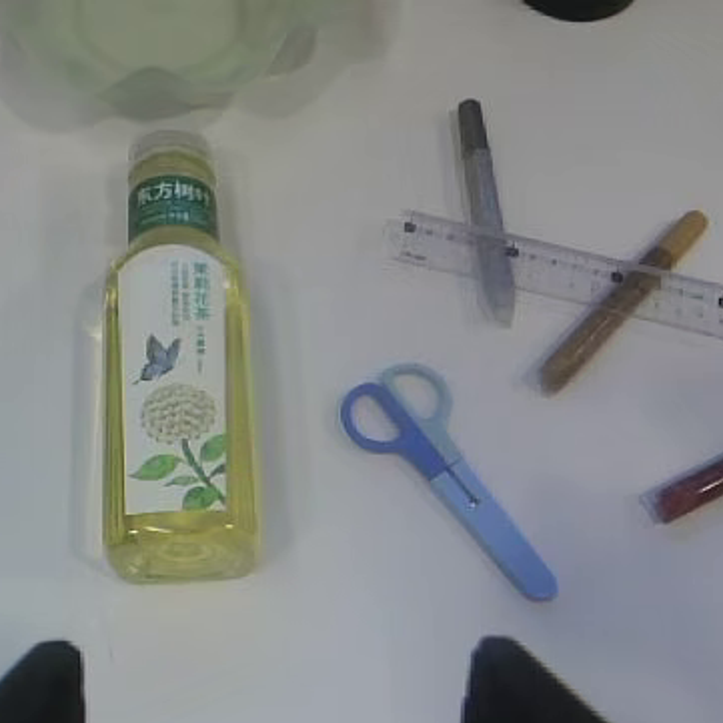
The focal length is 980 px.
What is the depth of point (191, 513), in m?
0.362
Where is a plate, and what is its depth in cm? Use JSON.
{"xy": [153, 41], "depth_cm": 53.4}
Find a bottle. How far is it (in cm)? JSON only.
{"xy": [183, 381], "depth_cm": 38.2}
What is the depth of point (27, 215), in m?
0.487
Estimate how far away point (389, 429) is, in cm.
44.5
